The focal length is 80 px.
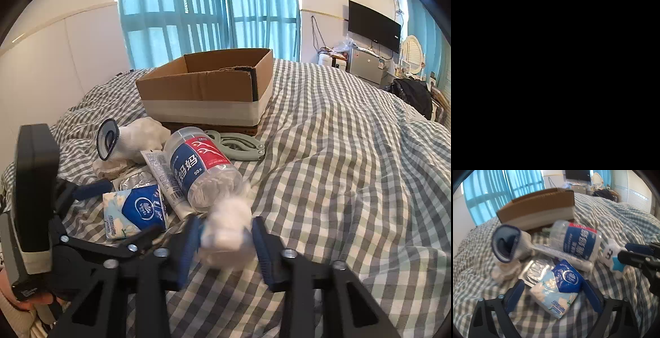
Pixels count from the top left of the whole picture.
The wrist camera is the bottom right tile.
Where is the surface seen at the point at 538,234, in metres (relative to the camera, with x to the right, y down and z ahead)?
(-0.044, -0.069, 0.221)

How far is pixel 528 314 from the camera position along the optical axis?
97 mm

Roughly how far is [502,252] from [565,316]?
0.408 feet

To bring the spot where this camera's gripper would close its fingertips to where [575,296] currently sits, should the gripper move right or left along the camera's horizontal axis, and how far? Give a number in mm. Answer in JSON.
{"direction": "right", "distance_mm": 30}

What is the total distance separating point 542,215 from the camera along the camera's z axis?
190 millimetres

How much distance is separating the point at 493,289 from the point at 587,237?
183 millimetres

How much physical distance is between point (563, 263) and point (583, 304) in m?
0.07

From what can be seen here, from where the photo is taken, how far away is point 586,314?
85mm

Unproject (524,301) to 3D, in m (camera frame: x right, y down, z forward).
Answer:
(-0.045, 0.066, 0.105)

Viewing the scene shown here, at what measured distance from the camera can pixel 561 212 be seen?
19.6cm

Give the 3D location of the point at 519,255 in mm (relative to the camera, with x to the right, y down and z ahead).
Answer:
(-55, -5, 119)

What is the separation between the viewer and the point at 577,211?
0.27m

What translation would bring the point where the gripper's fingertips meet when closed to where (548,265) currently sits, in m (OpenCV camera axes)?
(-0.008, -0.023, 0.005)

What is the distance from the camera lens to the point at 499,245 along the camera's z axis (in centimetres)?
9.4

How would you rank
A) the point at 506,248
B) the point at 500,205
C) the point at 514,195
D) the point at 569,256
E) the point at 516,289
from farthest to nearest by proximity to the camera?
the point at 514,195 → the point at 500,205 → the point at 569,256 → the point at 506,248 → the point at 516,289

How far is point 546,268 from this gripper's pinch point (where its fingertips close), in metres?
0.02

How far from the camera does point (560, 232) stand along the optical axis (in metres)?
0.13

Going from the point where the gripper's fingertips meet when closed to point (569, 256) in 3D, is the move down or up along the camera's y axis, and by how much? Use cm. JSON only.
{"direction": "up", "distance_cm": 3.7}

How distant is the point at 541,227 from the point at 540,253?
10.6 cm

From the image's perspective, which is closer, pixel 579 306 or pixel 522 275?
pixel 579 306

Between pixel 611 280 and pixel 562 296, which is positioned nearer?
pixel 562 296

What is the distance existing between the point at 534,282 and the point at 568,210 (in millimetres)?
202

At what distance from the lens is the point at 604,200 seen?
419 mm

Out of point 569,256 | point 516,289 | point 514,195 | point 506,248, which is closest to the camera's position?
point 516,289

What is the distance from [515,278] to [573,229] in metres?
0.13

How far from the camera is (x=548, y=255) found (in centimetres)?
14.4
